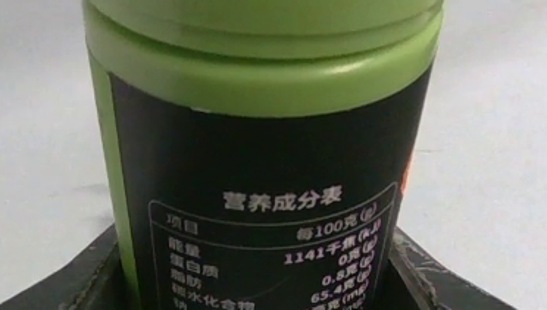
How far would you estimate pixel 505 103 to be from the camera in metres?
0.39

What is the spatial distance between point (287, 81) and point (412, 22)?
0.02 meters

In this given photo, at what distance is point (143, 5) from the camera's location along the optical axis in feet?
0.23

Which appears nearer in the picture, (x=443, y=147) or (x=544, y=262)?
(x=544, y=262)

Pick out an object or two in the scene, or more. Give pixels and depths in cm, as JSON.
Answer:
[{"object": "black label", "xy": [269, 226], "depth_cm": 8.5}]

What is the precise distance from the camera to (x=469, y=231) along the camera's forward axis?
35.7 cm

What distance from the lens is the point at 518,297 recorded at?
1.106 feet

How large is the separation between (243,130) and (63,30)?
45.2cm

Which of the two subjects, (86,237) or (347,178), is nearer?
(347,178)

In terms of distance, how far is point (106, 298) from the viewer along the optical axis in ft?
0.33

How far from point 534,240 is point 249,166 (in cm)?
30.9

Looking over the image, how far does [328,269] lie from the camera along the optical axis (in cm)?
9.3

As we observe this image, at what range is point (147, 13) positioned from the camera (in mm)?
70

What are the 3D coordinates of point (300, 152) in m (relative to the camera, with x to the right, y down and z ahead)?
(0.003, 0.000, 0.078)

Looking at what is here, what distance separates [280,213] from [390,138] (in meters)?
0.02

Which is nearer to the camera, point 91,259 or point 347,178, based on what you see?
point 347,178

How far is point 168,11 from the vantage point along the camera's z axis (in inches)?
2.68

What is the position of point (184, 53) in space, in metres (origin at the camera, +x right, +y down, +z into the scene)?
(-0.010, -0.011, 0.072)
